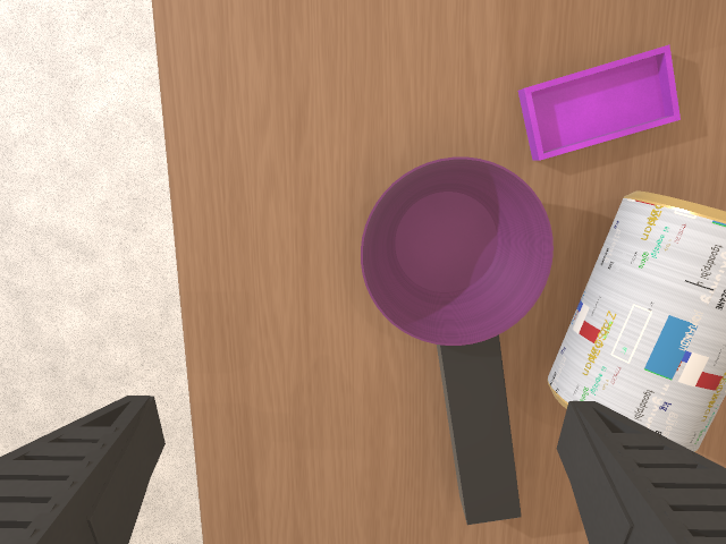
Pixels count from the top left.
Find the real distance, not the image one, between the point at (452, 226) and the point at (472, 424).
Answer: 4.3 inches.
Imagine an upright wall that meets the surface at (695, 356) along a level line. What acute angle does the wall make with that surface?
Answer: 85 deg.
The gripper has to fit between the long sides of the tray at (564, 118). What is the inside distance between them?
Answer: 1.2 inches.
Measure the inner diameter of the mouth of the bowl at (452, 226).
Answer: 3.6 inches.
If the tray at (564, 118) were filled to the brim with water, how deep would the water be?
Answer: 0.3 inches.
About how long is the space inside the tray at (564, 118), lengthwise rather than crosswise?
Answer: 2.6 inches.
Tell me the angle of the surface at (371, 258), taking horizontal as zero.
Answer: 64 deg.
